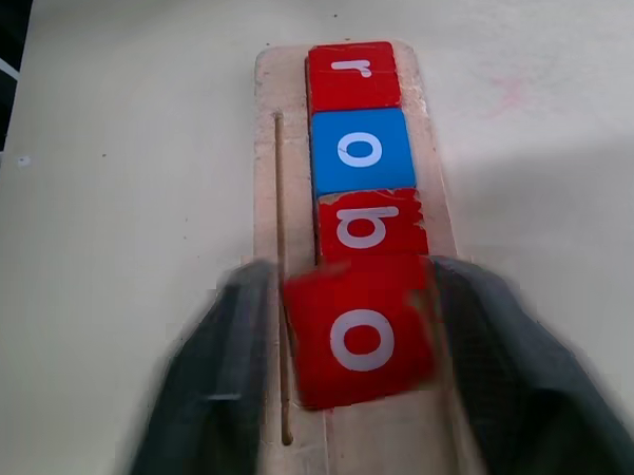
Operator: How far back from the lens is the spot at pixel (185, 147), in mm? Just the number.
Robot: 142
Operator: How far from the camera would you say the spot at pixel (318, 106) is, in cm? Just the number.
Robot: 14
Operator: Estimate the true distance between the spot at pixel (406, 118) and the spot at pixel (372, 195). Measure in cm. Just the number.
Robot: 3
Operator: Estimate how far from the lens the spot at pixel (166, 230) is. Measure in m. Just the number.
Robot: 0.13
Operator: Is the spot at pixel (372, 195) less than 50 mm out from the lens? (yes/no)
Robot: No.
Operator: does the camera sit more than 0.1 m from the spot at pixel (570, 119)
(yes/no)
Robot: Yes.
